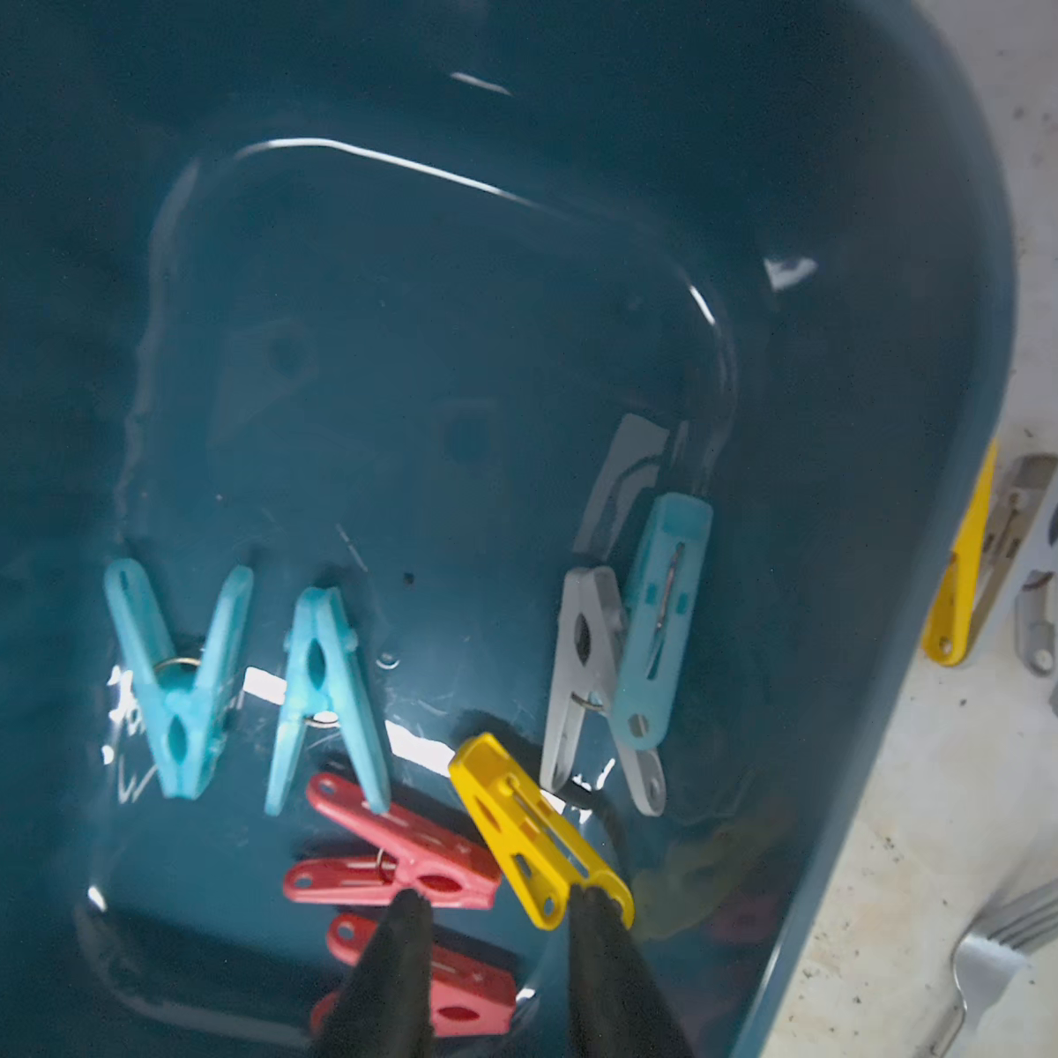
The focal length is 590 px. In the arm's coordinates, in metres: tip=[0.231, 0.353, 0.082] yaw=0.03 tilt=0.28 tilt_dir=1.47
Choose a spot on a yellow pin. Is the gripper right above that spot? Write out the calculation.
Yellow pin: at (529, 823)
Spot straight below the gripper: (499, 707)
Gap right in the image ≈ 0.007 m
Gap up in the image ≈ -0.024 m
Image right, in the arm's axes = (cos(yaw), sin(yaw)) = (cos(0.03), sin(0.03)) = (1.000, 0.030)
Image up, in the arm's axes = (-sin(yaw), cos(yaw)) = (-0.030, 1.000)
Move = gap right * image right + gap up * image up = 0.007 * (1.000, 0.030) + (-0.024) * (-0.030, 1.000) = (0.008, -0.024) m
Target = tip + move = (0.231, 0.353) + (0.008, -0.024) = (0.239, 0.329) m
Length of the move = sqrt(0.008^2 + (-0.024)^2) = 0.025 m
Lined up (within 0.02 m)? 0.025 >= 0.02, so no
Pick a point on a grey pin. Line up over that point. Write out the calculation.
Grey pin: at (585, 659)
Spot straight below the gripper: (499, 707)
Gap right in the image ≈ 0.022 m
Gap up in the image ≈ 0.016 m
Image right, in the arm's axes = (cos(yaw), sin(yaw)) = (cos(0.03), sin(0.03)) = (1.000, 0.030)
Image up, in the arm's axes = (-sin(yaw), cos(yaw)) = (-0.030, 1.000)
Move = gap right * image right + gap up * image up = 0.022 * (1.000, 0.030) + 0.016 * (-0.030, 1.000) = (0.022, 0.017) m
Target = tip + move = (0.231, 0.353) + (0.022, 0.017) = (0.253, 0.370) m
Length of the move = sqrt(0.022^2 + 0.017^2) = 0.028 m
Lined up to begin with (within 0.02 m)? 0.028 >= 0.02, so no
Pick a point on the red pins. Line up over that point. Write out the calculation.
Red pins: at (401, 860)
Spot straight below the gripper: (499, 707)
Gap right in the image ≈ -0.026 m
Gap up in the image ≈ -0.035 m
Image right, in the arm's axes = (cos(yaw), sin(yaw)) = (cos(0.03), sin(0.03)) = (1.000, 0.030)
Image up, in the arm's axes = (-sin(yaw), cos(yaw)) = (-0.030, 1.000)
Move = gap right * image right + gap up * image up = -0.026 * (1.000, 0.030) + (-0.035) * (-0.030, 1.000) = (-0.025, -0.036) m
Target = tip + move = (0.231, 0.353) + (-0.025, -0.036) = (0.206, 0.317) m
Length of the move = sqrt((-0.025)^2 + (-0.036)^2) = 0.044 m
Lined up to begin with (within 0.02 m)? 0.044 >= 0.02, so no
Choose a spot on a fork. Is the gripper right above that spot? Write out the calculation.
Fork: at (1014, 923)
Spot straight below the gripper: (499, 707)
Gap right in the image ≈ 0.160 m
Gap up in the image ≈ -0.072 m
Image right, in the arm's axes = (cos(yaw), sin(yaw)) = (cos(0.03), sin(0.03)) = (1.000, 0.030)
Image up, in the arm's axes = (-sin(yaw), cos(yaw)) = (-0.030, 1.000)
Move = gap right * image right + gap up * image up = 0.160 * (1.000, 0.030) + (-0.072) * (-0.030, 1.000) = (0.162, -0.067) m
Target = tip + move = (0.231, 0.353) + (0.162, -0.067) = (0.393, 0.286) m
Length of the move = sqrt(0.162^2 + (-0.067)^2) = 0.175 m
Lined up (within 0.02 m)? 0.175 >= 0.02, so no
